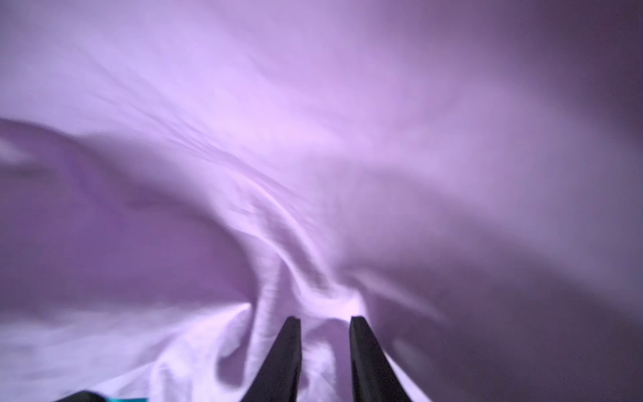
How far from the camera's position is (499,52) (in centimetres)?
10.3

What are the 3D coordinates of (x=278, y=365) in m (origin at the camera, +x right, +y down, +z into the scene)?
(-0.013, 0.047, 0.068)

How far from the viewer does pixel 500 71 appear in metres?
0.105

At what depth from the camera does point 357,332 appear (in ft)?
0.273

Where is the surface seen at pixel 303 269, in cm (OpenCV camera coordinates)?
(-1.1, 4.1, 14.1)

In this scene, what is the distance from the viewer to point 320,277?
0.140m

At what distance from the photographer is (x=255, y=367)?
0.481 feet

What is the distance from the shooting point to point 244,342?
0.154 meters

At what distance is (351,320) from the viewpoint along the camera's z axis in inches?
3.53

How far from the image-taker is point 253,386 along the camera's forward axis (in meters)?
0.061

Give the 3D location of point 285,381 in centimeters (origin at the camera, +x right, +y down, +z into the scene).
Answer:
(-1.0, 4.9, 6.5)

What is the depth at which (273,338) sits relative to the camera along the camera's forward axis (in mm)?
148
